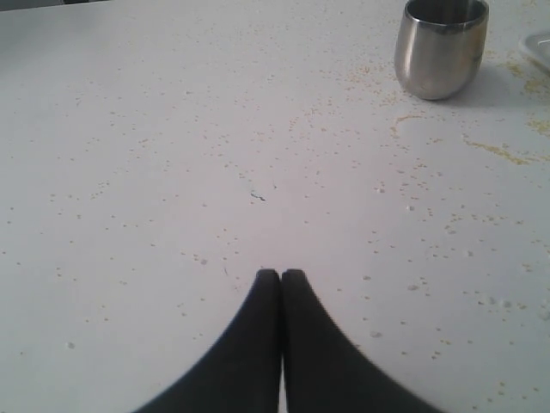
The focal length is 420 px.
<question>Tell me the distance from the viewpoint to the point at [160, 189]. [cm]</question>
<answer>About 34.7 centimetres.</answer>
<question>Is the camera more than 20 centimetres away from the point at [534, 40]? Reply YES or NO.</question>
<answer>YES.</answer>
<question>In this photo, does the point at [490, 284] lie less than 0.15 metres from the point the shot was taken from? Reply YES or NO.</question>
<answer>NO.</answer>
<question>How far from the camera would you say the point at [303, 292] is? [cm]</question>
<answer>About 10.2 centimetres.</answer>
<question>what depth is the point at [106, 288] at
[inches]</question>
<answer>About 11.2 inches.</answer>
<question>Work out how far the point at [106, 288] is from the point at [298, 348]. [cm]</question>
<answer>About 23.9 centimetres.</answer>
